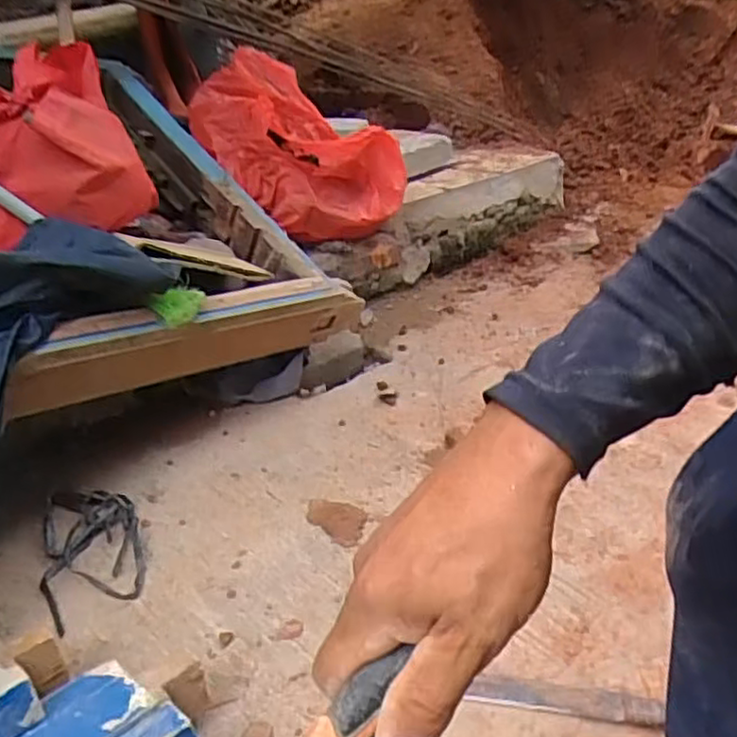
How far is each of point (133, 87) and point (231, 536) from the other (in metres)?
0.941

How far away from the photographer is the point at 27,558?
2.813 feet

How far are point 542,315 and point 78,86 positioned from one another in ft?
3.312

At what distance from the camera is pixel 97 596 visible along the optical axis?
2.617 feet

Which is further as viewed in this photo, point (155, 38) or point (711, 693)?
point (155, 38)

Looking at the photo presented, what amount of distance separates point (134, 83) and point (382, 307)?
666mm

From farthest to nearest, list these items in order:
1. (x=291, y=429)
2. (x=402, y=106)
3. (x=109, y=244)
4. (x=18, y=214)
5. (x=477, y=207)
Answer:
(x=402, y=106)
(x=477, y=207)
(x=291, y=429)
(x=18, y=214)
(x=109, y=244)

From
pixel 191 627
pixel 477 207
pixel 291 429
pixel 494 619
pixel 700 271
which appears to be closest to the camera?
pixel 494 619

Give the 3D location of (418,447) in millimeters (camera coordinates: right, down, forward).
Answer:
(77, 122, 1076)

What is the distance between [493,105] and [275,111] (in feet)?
4.551

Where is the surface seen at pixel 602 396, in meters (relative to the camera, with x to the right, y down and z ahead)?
(0.099, 0.012, 0.294)

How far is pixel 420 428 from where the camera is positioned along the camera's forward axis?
3.694 feet

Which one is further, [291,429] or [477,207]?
[477,207]

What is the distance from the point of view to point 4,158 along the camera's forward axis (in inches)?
36.92

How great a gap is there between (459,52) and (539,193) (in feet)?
2.977

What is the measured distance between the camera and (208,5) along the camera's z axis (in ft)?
4.809

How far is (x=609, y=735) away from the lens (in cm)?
64.7

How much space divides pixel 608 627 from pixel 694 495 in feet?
1.775

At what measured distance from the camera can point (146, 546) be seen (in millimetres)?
877

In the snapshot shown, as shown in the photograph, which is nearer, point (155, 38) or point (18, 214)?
point (18, 214)

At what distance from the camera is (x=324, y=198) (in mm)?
1385

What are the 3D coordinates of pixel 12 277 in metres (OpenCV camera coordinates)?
(-0.421, -0.108, 0.824)

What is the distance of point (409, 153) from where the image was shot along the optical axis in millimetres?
1799
